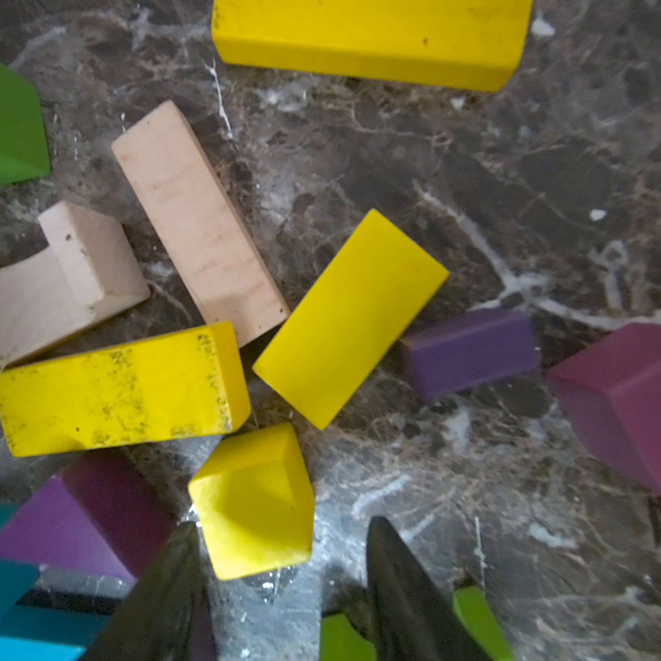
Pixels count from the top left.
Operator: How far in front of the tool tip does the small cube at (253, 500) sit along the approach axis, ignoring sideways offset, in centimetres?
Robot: About 1.2 centimetres along the axis.
